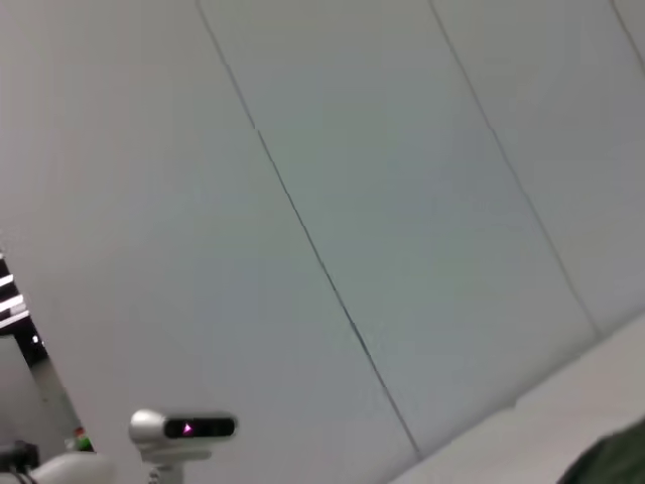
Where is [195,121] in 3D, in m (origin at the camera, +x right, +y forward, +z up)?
(-0.201, 0.923, 0.186)

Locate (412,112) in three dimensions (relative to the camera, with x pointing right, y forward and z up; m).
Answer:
(0.143, 1.042, 0.226)

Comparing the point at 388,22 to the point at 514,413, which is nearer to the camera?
the point at 514,413

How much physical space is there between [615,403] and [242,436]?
0.493m

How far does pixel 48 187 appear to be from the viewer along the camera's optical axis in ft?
2.780

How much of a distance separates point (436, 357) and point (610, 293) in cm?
36.0

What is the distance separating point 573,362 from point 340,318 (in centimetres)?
39.6

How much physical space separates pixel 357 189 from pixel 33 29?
0.523m

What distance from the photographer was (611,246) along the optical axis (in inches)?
43.87

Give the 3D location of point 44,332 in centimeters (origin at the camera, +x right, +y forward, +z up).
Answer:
(-37.5, 81.5, -11.6)

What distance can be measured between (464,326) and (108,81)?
665 millimetres

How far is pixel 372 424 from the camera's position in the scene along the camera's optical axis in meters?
0.924

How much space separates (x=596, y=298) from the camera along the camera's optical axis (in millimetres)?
1084

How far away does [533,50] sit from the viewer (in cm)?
113.3

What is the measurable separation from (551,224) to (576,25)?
0.397m

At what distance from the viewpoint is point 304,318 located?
0.924m

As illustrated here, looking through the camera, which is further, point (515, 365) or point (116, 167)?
point (515, 365)

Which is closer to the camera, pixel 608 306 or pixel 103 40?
pixel 103 40

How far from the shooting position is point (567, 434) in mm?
749

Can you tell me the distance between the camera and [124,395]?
0.830 metres

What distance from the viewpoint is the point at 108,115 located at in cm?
88.5
